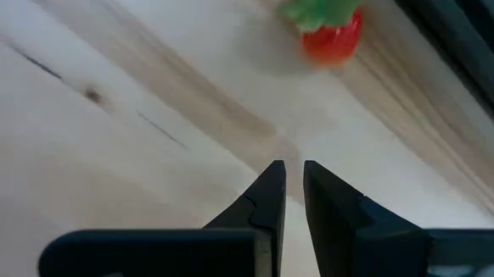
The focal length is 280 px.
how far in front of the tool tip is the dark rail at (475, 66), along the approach 0.020 m.
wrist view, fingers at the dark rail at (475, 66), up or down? Up.
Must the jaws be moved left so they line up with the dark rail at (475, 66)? No.
